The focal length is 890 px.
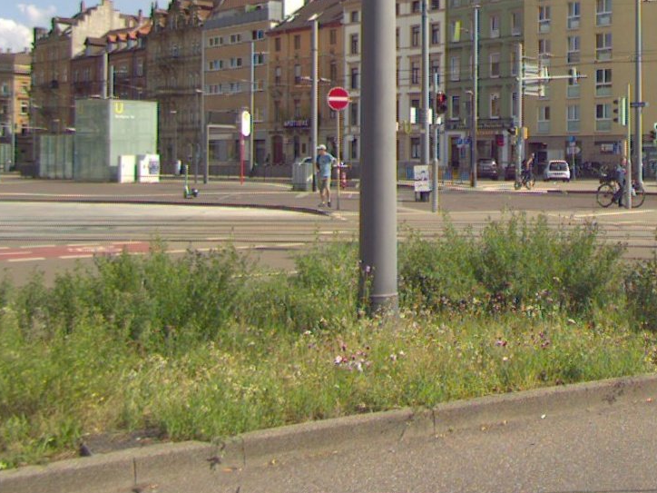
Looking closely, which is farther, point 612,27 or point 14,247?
point 612,27

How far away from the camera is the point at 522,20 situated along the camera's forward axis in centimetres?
7296

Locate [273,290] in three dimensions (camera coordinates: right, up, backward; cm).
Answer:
(-42, -34, -759)

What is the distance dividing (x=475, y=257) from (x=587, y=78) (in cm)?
6437

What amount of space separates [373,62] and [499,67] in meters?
71.7

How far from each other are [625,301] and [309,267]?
2.89m

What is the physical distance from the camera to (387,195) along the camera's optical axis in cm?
672

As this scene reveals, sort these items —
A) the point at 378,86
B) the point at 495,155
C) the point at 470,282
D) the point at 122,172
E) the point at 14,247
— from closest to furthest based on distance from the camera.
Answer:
the point at 378,86 → the point at 470,282 → the point at 14,247 → the point at 122,172 → the point at 495,155

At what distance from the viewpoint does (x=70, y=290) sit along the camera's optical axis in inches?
267

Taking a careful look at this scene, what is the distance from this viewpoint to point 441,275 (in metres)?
7.45

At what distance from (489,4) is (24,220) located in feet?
205

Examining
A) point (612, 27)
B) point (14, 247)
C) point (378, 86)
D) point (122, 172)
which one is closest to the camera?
point (378, 86)

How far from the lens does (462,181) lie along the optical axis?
148 feet

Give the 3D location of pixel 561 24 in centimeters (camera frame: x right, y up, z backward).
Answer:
(1900, 1735, -6994)

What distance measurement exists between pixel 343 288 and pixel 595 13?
6678 cm

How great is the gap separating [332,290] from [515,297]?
159 centimetres

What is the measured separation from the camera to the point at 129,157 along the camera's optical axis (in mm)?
48292

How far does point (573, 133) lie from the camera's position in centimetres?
6988

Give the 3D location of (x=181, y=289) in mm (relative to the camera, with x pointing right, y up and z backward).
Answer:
(-1069, -292, -7013)

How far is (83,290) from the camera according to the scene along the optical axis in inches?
270

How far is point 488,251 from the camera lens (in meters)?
8.06

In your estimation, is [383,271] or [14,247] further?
[14,247]

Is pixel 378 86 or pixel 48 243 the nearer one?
pixel 378 86
